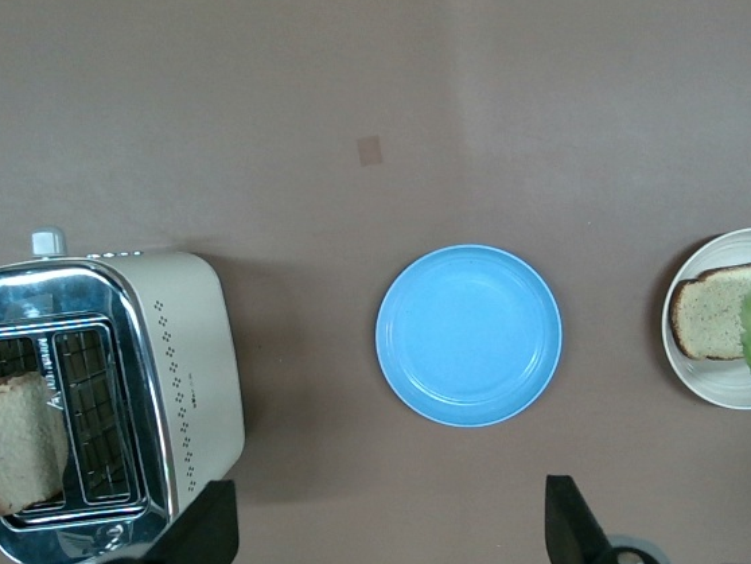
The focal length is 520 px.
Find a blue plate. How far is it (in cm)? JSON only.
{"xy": [467, 323], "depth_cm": 57.0}
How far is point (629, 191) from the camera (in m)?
0.56
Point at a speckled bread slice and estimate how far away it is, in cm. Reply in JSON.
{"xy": [30, 440], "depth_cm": 40.4}
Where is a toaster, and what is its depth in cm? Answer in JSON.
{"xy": [125, 337], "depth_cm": 39.7}
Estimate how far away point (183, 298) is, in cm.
47.1
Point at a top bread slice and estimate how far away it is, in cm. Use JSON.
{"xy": [707, 300], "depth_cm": 55.7}
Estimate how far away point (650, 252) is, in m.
0.57
